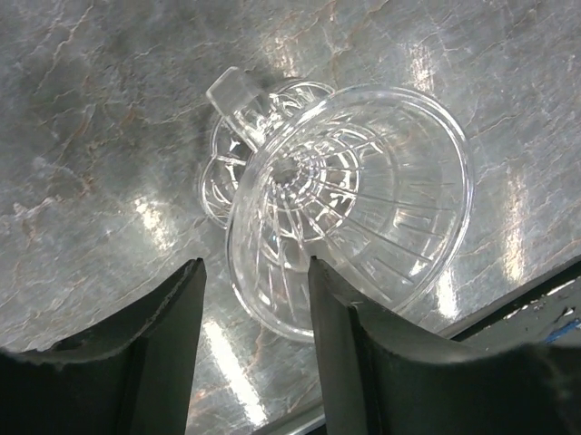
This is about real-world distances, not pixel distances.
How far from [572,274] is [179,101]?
38.1cm

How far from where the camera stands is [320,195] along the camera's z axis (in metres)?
0.23

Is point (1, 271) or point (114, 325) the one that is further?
point (1, 271)

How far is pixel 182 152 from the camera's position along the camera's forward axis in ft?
0.64

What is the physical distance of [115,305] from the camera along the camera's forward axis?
214 millimetres

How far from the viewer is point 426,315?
1.054ft

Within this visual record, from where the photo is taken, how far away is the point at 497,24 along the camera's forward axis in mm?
238

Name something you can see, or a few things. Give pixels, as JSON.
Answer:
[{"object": "dripper", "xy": [350, 204]}]

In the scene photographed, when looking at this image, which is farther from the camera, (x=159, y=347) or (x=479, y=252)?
(x=479, y=252)

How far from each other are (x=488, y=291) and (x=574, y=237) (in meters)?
0.09

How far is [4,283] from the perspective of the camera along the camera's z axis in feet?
0.61

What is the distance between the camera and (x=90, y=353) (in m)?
0.06

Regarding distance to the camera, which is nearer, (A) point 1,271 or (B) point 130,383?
(B) point 130,383

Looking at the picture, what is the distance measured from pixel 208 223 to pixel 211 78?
7.7cm

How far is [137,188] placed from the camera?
0.635 feet

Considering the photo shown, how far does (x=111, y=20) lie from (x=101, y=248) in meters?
0.11

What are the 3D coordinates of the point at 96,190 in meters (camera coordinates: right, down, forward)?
(-0.096, -0.013, 0.186)

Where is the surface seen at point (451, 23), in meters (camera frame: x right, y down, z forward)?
(0.090, -0.110, 0.226)
